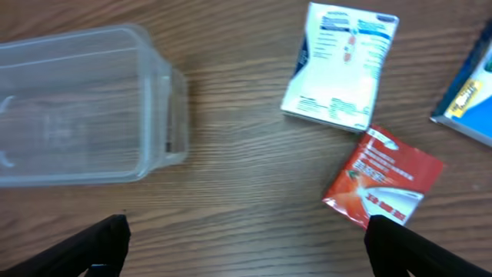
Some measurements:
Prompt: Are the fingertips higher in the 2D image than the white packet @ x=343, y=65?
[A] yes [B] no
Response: [B] no

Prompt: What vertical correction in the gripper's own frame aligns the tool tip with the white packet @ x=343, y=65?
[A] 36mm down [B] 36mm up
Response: [B] 36mm up

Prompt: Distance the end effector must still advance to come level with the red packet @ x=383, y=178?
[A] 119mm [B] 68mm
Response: [A] 119mm

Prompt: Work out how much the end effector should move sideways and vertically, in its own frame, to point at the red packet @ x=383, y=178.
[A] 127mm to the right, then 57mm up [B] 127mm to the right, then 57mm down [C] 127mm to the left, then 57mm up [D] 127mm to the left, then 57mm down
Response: [B] 127mm to the right, then 57mm down

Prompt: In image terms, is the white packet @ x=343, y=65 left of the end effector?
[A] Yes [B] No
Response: [B] No

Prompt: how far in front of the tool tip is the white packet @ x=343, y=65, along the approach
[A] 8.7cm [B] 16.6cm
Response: [B] 16.6cm

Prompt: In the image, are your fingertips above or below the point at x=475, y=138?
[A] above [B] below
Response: [B] below

